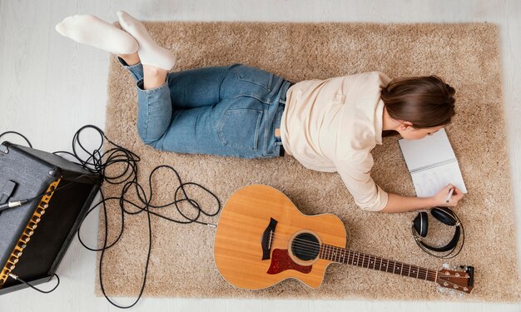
<question>At what distance from the camera does the white sock at [97, 34] appear in meters? Leave out the unit.</question>
<answer>1.92</answer>
<question>I need to know which is nearer the camera, the spot at [345, 150] or the open notebook at [432, 164].</question>
<answer>spot at [345, 150]</answer>
<question>Quick one: depth of the spot at [508, 143] in meters? Leave out the unit.</question>
<answer>2.32</answer>
<question>Let me know the depth of the acoustic guitar at [297, 245]. (in meters) Leave out the unit.</question>
<answer>2.14</answer>
<question>Find the distance between the black headphones at [443, 219] and the camera. (in meters) Leave out the unit.</question>
<answer>2.19</answer>
<question>I need the actual distance from the acoustic guitar at [297, 245] to the black headphones at [443, 219], not the on-screen one. (in meters) Leave out the unit.</question>
<answer>0.56</answer>
